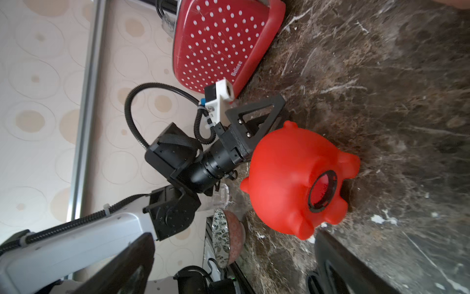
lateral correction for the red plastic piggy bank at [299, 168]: Right.
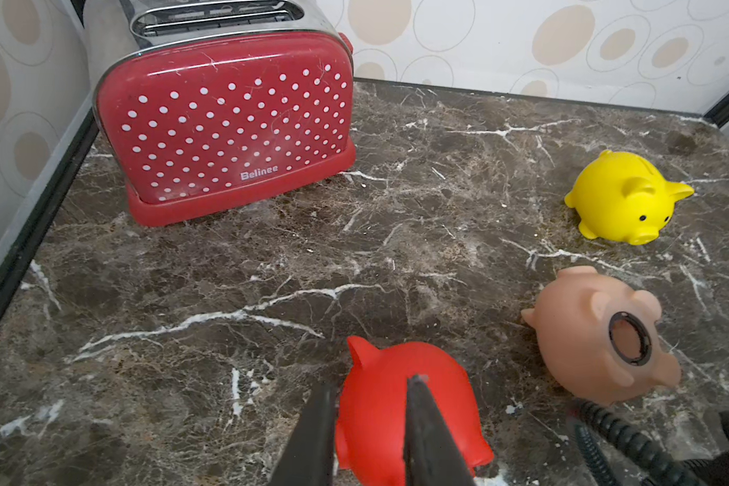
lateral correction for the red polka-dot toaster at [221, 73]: Left.
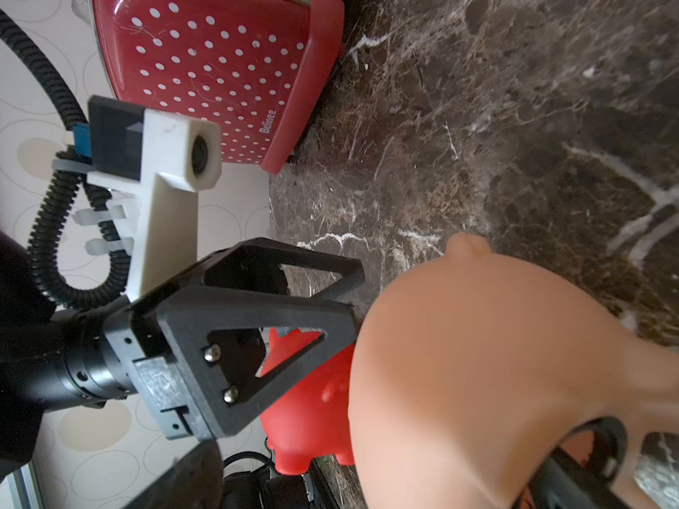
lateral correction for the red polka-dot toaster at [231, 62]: Left.
